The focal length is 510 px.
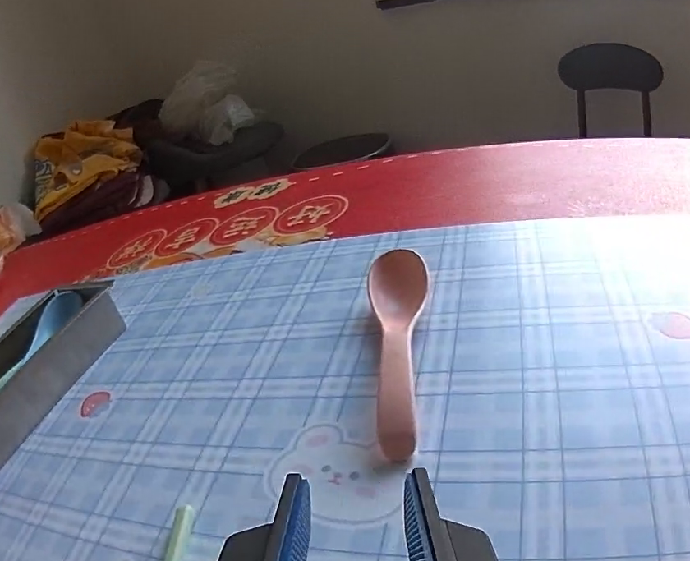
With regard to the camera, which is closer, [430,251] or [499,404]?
[499,404]

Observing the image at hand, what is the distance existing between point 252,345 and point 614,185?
319mm

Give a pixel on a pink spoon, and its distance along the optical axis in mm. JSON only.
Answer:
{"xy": [397, 351], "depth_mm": 234}

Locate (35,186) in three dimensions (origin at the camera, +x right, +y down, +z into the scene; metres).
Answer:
(-0.718, -0.250, 1.025)

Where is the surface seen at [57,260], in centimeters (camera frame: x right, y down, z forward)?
(-39.4, -4.2, 62.4)

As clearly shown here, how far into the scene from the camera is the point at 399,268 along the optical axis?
30.2cm

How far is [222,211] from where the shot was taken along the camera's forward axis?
559 millimetres

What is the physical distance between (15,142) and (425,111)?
3.207 ft

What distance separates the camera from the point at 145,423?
0.875 ft

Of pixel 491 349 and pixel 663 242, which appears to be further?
pixel 663 242

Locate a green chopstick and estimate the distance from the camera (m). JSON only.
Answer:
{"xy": [177, 543], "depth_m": 0.181}

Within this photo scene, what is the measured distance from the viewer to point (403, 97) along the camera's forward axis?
1.198 m

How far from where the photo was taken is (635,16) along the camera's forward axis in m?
0.944

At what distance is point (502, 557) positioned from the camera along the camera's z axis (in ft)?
0.489

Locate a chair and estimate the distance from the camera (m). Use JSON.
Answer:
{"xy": [607, 80], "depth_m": 0.975}

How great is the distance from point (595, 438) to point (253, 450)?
15.4 centimetres

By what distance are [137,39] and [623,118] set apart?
1283 millimetres

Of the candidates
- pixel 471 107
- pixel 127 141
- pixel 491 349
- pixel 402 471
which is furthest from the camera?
pixel 471 107

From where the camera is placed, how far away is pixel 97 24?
1.222 m

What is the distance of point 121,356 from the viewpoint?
1.117 feet
